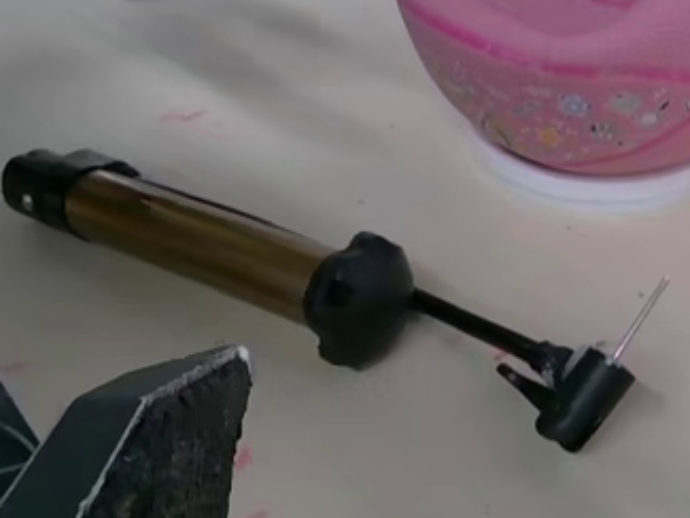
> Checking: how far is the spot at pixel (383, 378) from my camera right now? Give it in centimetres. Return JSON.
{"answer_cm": 27.5}
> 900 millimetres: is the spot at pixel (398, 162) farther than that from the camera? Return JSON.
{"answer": false}
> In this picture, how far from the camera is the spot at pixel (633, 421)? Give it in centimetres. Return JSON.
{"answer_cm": 24.4}
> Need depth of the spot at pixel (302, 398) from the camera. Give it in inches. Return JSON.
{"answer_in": 10.8}
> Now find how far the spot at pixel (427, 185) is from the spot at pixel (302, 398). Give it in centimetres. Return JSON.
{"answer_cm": 12.3}
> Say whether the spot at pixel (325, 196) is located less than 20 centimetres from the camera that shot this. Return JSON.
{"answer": false}
